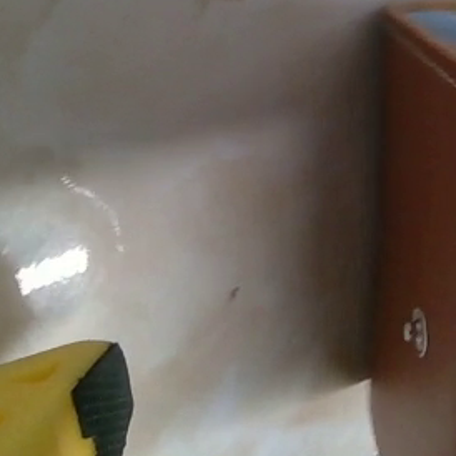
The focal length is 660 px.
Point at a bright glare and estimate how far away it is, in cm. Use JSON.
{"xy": [55, 268], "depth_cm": 10.0}
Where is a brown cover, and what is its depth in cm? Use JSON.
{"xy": [446, 110], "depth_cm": 11.2}
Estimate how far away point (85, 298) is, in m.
0.106
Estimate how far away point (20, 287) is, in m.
0.097
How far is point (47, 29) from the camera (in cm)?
9.1
